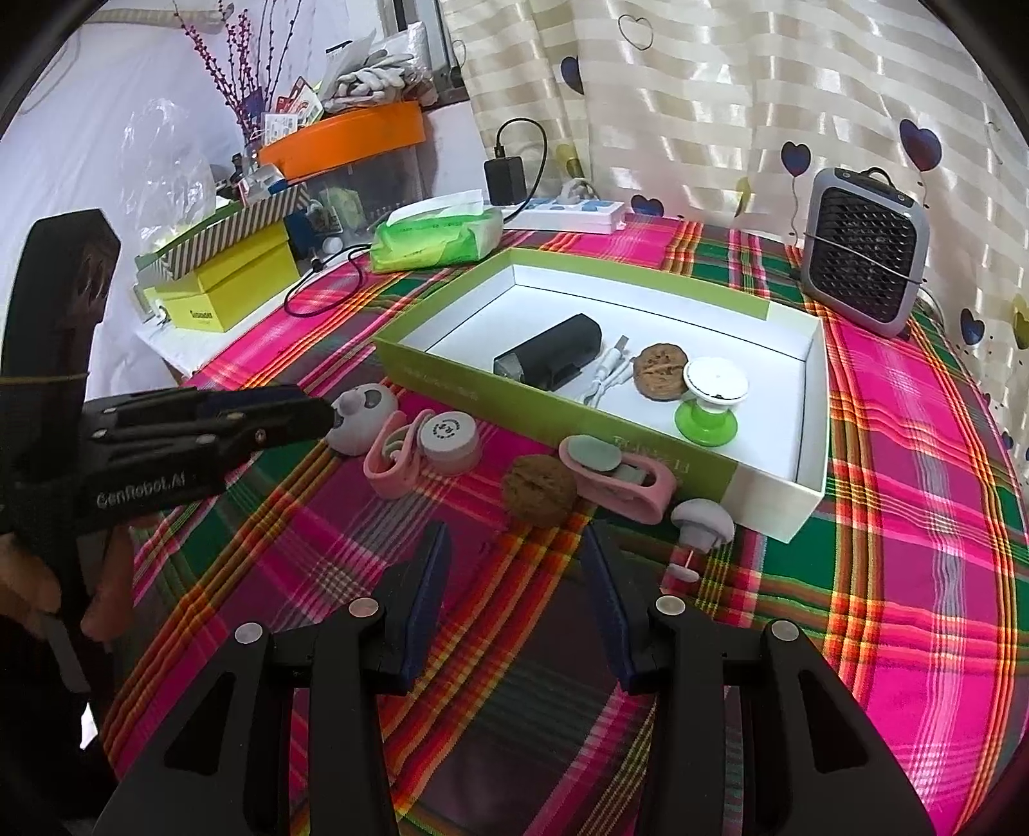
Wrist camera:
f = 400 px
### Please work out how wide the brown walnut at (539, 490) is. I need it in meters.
Roughly 0.030 m

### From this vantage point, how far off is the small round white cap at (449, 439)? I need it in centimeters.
Roughly 17.6 cm

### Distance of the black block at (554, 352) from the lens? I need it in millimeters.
Roughly 203 mm

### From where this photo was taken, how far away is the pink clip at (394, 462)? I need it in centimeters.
Roughly 18.6 cm

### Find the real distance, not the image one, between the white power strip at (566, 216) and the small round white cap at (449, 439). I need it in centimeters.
Roughly 35.9 cm

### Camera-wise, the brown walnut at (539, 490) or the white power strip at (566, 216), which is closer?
The brown walnut

